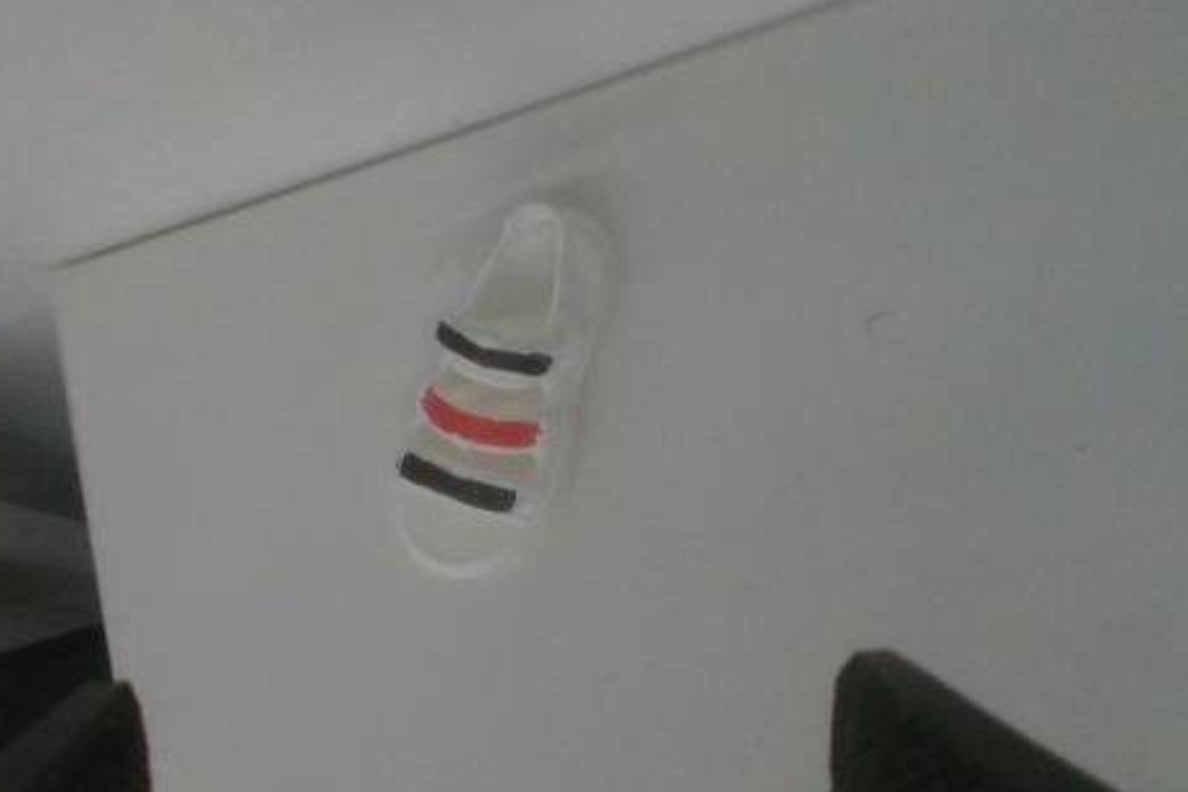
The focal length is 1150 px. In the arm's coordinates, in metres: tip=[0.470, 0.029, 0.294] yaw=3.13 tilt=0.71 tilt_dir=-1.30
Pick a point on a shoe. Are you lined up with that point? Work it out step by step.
Shoe: pixel (489, 420)
Spot straight below the gripper: (688, 780)
Offset right in the image ≈ -0.048 m
Offset up in the image ≈ 0.110 m
Image right, in the arm's axes = (cos(yaw), sin(yaw)) = (cos(3.13), sin(3.13)) = (-1.000, 0.012)
Image up, in the arm's axes = (-sin(yaw), cos(yaw)) = (-0.012, -1.000)
Move = offset right × image right + offset up × image up = -0.048 × (-1.000, 0.012) + 0.110 × (-0.012, -1.000) = (0.047, -0.111) m
New position = tip + move = (0.470, 0.029) + (0.047, -0.111) = (0.517, -0.082) m
Length of the move = √(0.047² + (-0.111)²) = 0.121 m
Lined up (within 0.02 m)? 0.121 ≥ 0.02, so no
